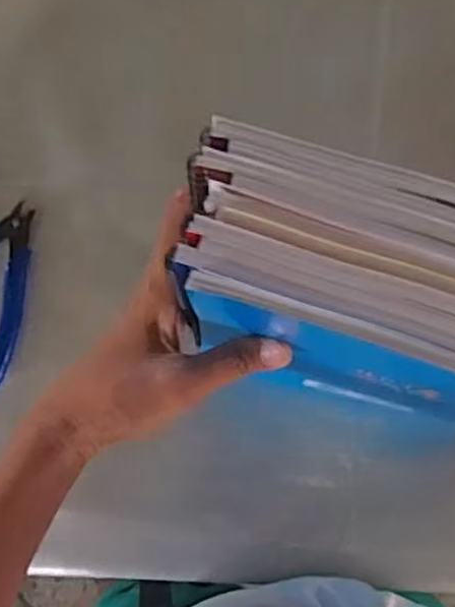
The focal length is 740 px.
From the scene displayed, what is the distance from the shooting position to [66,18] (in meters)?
0.541

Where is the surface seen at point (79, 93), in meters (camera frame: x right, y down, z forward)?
(-0.100, -0.143, 0.535)

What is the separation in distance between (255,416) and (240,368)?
16.2 cm

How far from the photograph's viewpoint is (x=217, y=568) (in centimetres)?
49.6

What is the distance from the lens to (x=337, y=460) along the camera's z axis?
0.497 m

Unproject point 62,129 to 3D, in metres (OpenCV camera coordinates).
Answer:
(-0.110, -0.116, 0.528)

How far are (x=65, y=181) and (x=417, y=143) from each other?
244mm

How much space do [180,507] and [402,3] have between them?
1.265 feet

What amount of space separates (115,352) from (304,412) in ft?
0.628

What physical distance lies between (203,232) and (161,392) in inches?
4.06

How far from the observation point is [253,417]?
507mm

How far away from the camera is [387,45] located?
0.533 m

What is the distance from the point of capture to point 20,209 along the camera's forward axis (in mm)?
518

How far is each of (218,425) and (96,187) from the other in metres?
0.181

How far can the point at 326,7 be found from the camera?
54.1cm

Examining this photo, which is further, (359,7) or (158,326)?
(359,7)

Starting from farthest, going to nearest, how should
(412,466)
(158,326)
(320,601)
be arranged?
(412,466) > (320,601) > (158,326)

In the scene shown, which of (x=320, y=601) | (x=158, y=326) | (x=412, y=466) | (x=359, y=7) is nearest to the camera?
(x=158, y=326)

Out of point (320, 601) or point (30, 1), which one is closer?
point (320, 601)

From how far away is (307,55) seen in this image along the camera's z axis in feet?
1.766

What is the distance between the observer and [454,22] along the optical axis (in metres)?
0.527

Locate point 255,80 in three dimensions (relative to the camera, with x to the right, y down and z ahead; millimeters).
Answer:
(21, -154, 535)
